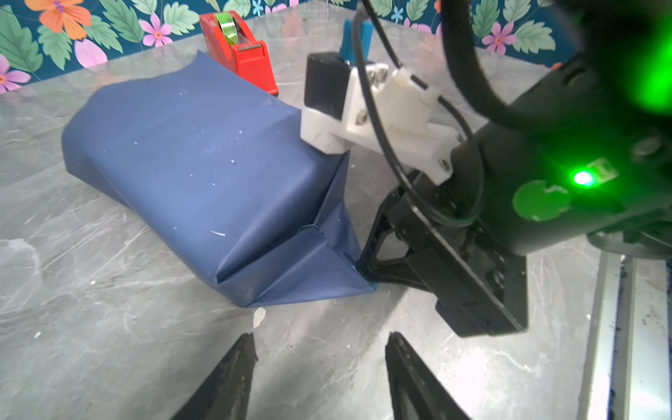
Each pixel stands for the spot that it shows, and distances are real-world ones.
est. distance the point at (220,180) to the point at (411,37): 578 millimeters
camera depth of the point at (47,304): 177 millimeters
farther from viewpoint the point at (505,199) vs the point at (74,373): the point at (74,373)
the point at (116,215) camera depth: 226 millimeters
